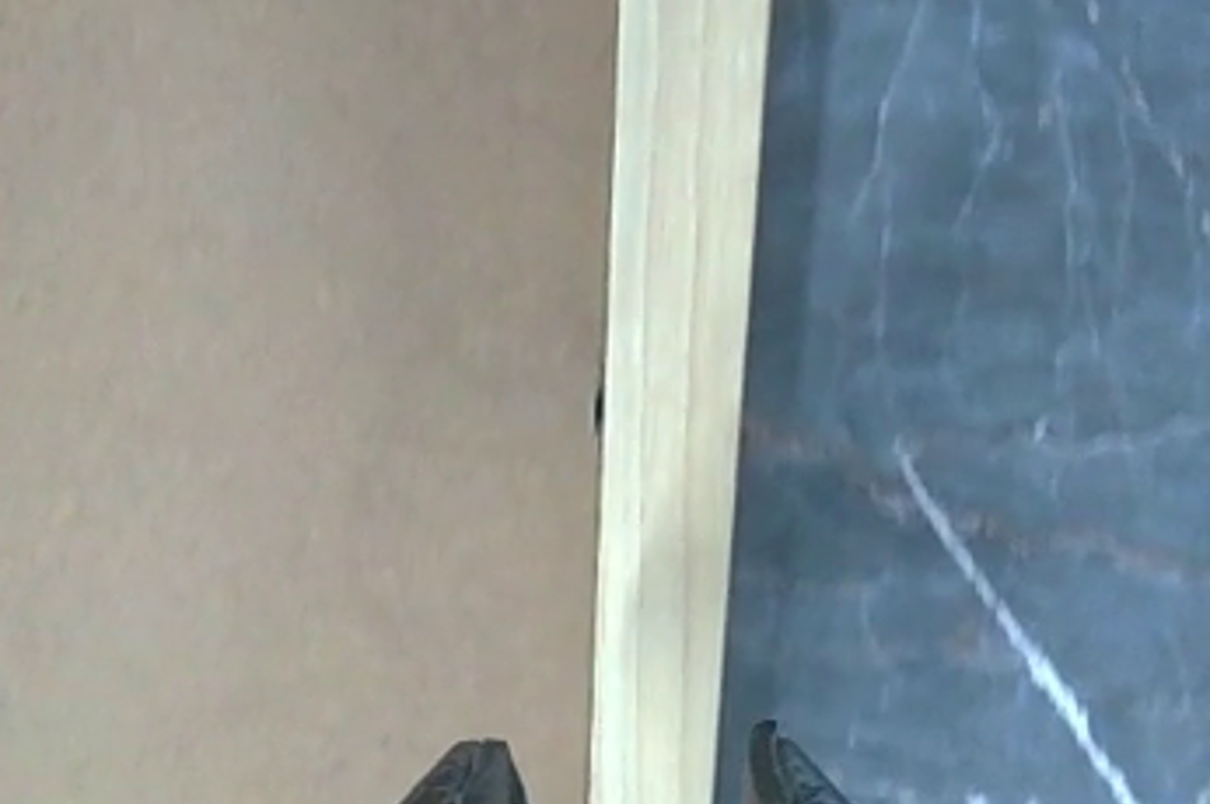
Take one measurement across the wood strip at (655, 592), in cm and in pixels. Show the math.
Actual span ~ 1.6 cm
Opposite edges: (600, 589), (725, 597)
Apparent span = sqrt((725 - 600)**2 + (597 - 589)**2) = 125 px
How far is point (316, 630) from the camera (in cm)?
19.3
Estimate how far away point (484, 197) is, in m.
0.171
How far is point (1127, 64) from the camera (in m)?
0.163
